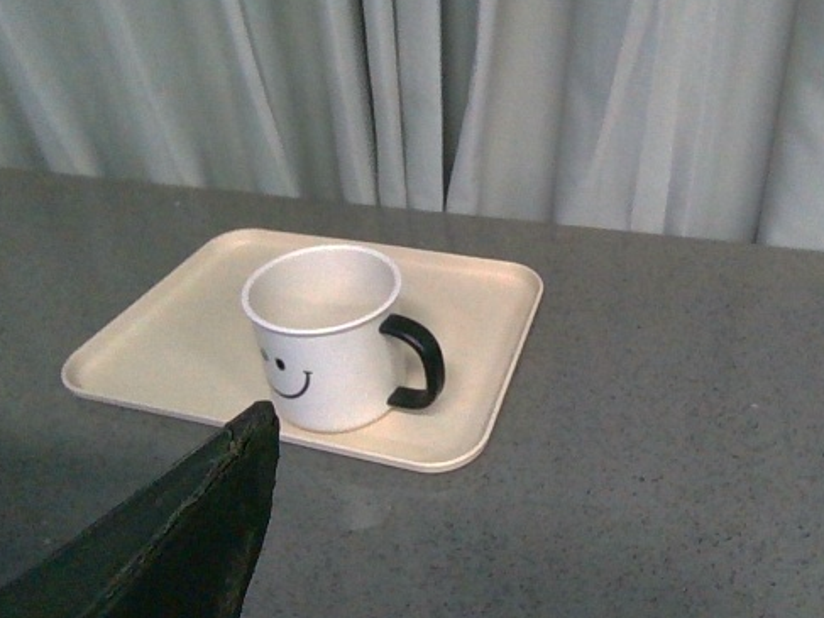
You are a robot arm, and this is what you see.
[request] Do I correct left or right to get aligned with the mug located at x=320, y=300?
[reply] left
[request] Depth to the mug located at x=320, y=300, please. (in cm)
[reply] 46.8 cm
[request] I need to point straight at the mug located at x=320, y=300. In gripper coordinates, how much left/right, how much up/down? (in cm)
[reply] left: 13.6 cm; down: 18.0 cm
